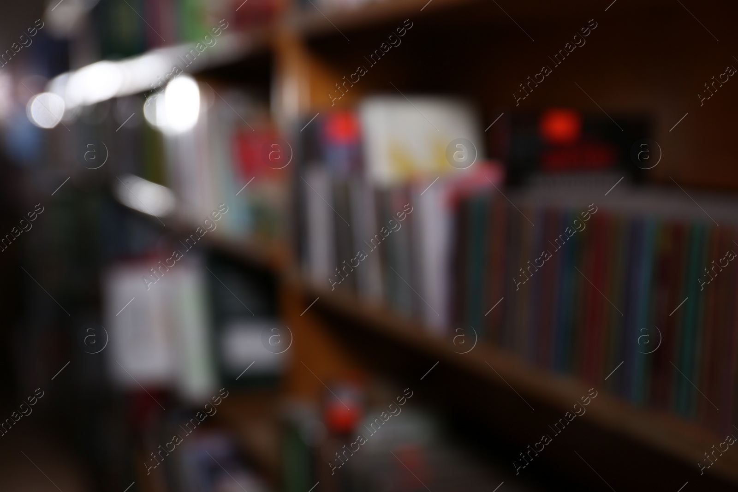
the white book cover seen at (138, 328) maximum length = 26 cm
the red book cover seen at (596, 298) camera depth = 116 cm
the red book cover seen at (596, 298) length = 19 cm
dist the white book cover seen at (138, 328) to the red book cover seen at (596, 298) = 128 cm
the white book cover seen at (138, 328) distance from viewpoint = 221 cm
